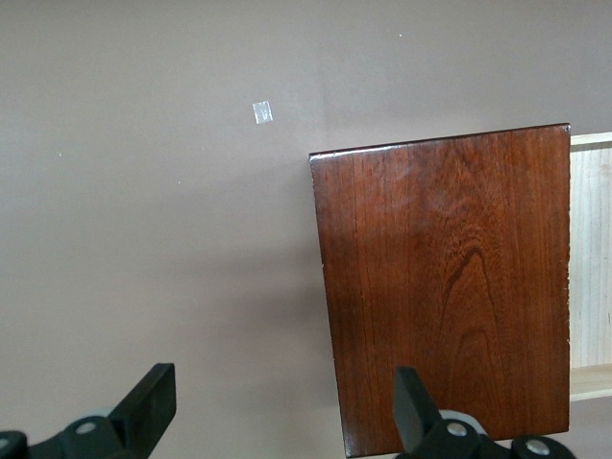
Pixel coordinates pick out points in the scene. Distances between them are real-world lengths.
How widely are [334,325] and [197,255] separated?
0.956 feet

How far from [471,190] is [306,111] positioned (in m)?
0.285

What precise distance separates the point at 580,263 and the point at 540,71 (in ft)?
0.949

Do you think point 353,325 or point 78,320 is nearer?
point 353,325

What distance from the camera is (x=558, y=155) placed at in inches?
14.23

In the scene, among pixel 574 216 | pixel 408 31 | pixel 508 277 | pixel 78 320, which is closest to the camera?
pixel 508 277

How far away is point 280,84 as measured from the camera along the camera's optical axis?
1.807 ft

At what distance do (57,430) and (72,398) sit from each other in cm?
6.8

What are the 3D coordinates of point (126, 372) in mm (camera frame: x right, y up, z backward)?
(-303, -241, -623)

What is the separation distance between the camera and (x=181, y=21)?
536mm

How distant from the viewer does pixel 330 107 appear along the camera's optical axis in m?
0.556

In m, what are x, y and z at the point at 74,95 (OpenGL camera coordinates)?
(-0.343, 0.198, -0.551)

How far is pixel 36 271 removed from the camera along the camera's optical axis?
1.949 ft

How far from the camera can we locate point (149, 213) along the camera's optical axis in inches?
22.85

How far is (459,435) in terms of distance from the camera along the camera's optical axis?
0.334 ft

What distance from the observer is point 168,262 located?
59.3 cm

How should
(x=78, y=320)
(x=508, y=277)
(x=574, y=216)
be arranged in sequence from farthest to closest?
(x=78, y=320)
(x=574, y=216)
(x=508, y=277)

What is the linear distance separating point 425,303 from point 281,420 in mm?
394

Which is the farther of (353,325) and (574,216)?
(574,216)

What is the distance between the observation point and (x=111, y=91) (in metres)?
0.551

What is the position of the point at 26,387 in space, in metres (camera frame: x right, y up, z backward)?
(-0.472, -0.267, -0.626)

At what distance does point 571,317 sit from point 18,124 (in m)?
0.836

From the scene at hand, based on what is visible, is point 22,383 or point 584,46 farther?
point 22,383
